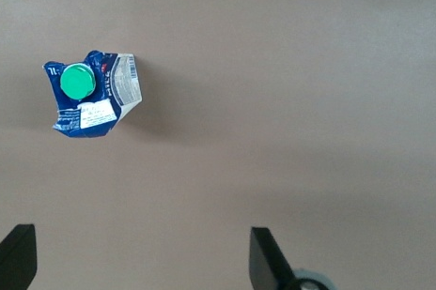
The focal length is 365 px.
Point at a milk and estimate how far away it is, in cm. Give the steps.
Position in the image: (93, 95)
Opposite edges: (88, 54), (102, 134)
Apparent size = sqrt((102 - 88)^2 + (134 - 54)^2) = 81 px
Real size ≈ 7.9 cm
Depth = focal length * real size / apparent size = 365 * 7.9 / 81 = 35.6 cm
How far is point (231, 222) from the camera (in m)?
0.560
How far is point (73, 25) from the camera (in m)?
0.532
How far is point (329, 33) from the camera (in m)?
0.521
